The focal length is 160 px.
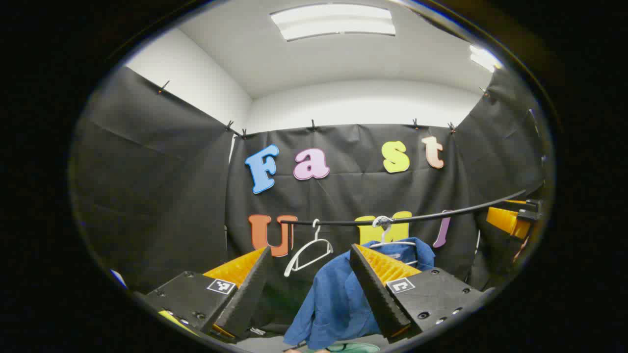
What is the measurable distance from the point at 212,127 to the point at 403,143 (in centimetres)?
127.9

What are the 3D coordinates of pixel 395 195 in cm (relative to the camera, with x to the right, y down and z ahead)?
(45.5, 10.1, 78.6)

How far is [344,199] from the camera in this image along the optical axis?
0.825 meters

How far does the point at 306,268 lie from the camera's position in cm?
70.9

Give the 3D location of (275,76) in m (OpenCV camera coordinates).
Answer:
(-0.530, -1.657, 1.733)

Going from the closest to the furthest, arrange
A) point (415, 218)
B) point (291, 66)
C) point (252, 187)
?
1. point (415, 218)
2. point (252, 187)
3. point (291, 66)

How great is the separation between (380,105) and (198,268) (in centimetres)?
216.4

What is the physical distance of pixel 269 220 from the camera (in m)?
0.837

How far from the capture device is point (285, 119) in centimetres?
168.0

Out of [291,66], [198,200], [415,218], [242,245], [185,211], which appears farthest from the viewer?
[291,66]

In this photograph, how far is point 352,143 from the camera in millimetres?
929

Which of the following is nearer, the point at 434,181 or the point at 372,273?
the point at 372,273

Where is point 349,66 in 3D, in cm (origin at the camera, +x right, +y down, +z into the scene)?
(48.6, -174.8, 156.4)

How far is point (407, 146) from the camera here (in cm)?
85.5

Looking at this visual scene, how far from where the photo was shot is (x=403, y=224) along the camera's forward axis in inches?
28.06

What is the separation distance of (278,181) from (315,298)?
0.730 meters

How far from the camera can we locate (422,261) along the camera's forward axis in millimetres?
296

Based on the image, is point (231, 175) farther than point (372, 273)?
Yes

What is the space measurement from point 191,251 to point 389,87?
2.606 m

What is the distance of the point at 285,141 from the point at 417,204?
93.0 centimetres

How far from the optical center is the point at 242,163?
968 mm

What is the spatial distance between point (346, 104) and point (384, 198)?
131.7 centimetres

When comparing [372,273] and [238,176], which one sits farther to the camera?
[238,176]
